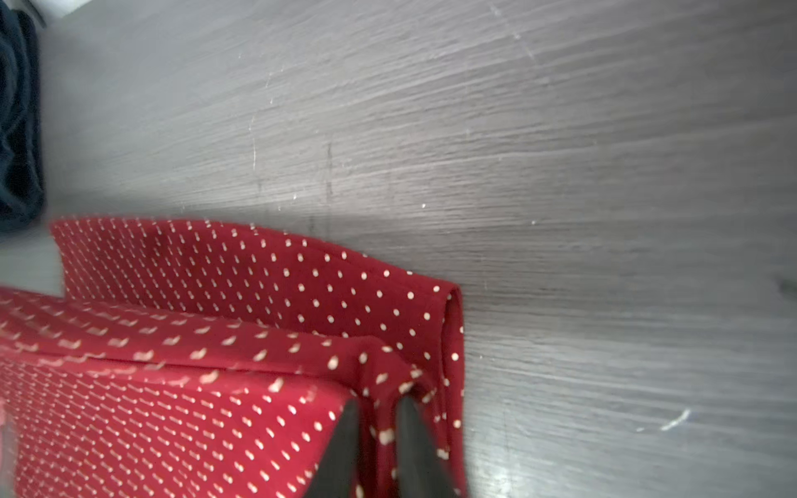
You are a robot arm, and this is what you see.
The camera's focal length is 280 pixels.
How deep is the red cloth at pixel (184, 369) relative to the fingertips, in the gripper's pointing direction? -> ~35 millimeters
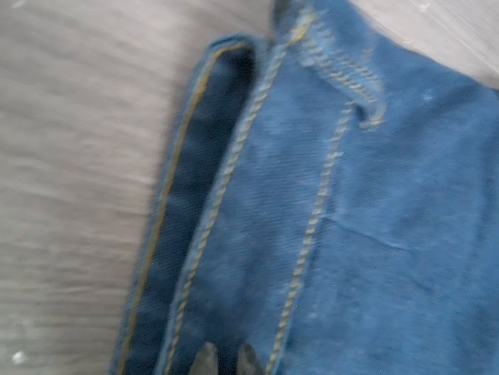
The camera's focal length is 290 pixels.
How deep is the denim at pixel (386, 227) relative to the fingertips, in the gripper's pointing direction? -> ~51 millimeters
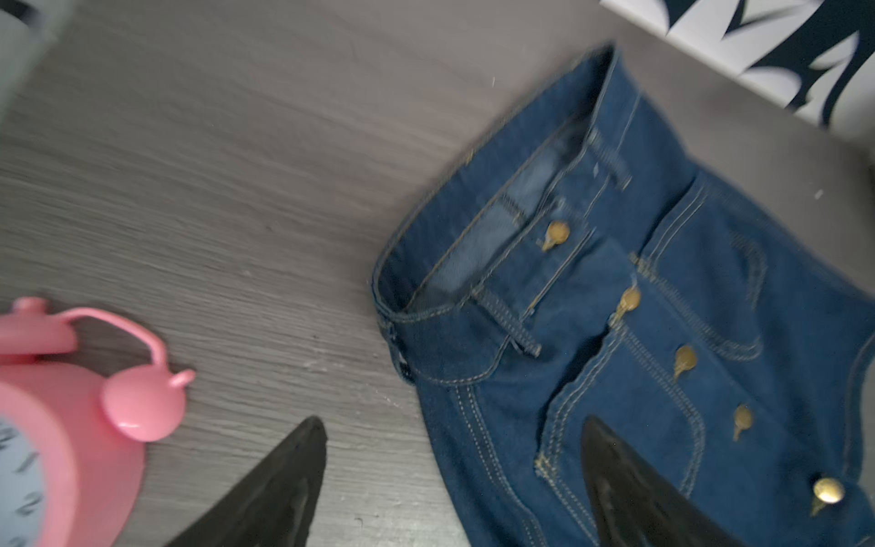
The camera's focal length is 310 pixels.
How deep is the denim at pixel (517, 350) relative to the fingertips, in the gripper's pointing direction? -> ~100 millimeters
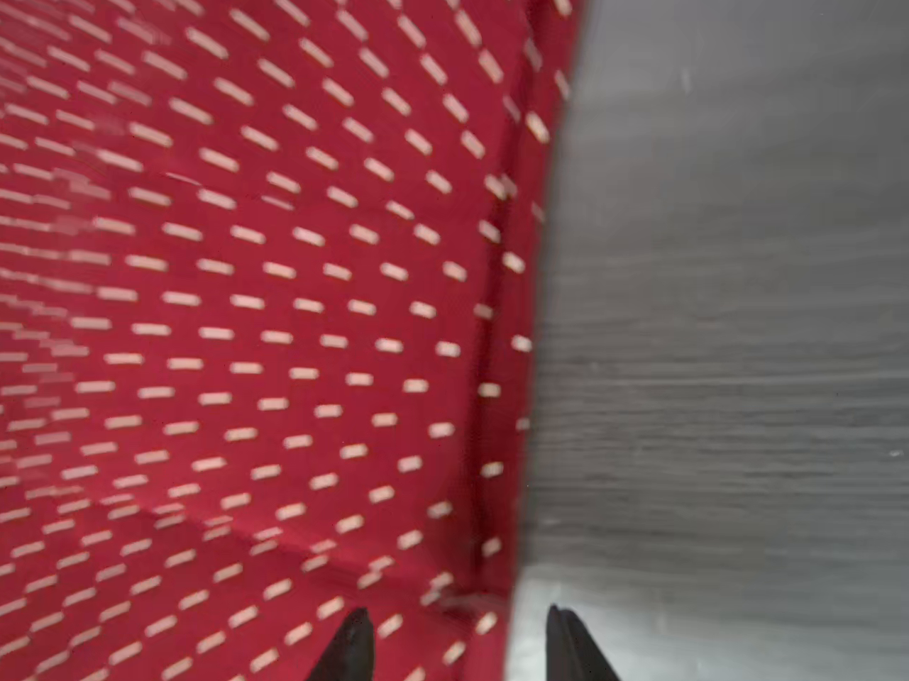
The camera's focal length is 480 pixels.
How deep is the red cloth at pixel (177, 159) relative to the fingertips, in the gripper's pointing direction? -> ~88 millimeters
